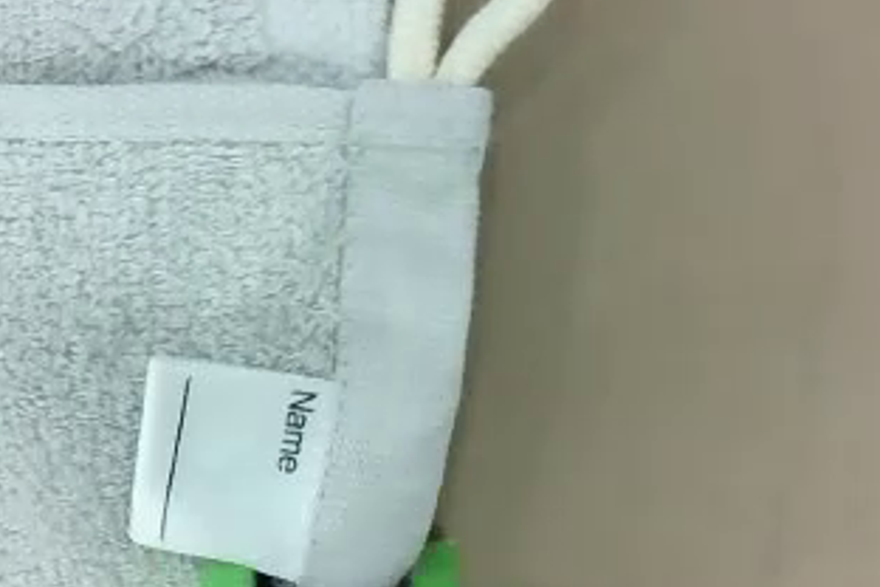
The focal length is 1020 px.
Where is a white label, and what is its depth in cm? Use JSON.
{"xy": [229, 464], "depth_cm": 14.0}
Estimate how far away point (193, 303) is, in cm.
14.1
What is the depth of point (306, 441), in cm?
13.8
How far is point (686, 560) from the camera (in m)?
0.15
